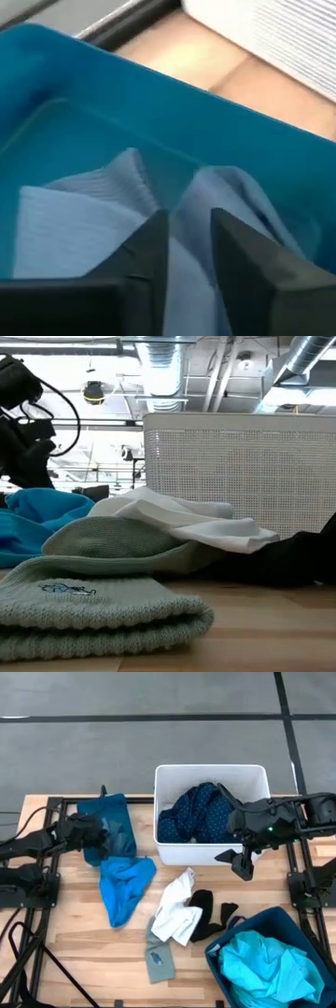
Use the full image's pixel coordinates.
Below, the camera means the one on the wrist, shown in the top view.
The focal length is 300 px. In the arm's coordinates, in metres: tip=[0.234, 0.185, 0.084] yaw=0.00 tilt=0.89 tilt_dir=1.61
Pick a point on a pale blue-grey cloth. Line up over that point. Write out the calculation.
Pale blue-grey cloth: at (80, 234)
Going straight down, the gripper lands at: (190, 269)
Error right in the picture ~ -0.066 m
Error up in the picture ~ 0.021 m
Picture right, in the arm's axes = (cos(yaw), sin(yaw)) = (cos(0.00), sin(0.00)) = (1.000, 0.000)
Picture up, in the arm's axes = (-sin(yaw), cos(yaw)) = (0.000, 1.000)
Move = error right * picture right + error up * picture up = -0.066 * (1.000, 0.000) + 0.021 * (0.000, 1.000) = (-0.066, 0.021) m
New position = tip + move = (0.234, 0.185) + (-0.066, 0.021) = (0.168, 0.206) m
Distance to move = sqrt((-0.066)**2 + 0.021**2) = 0.069 m
Lined up already (within 0.02 m)? 0.069 >= 0.02, so no
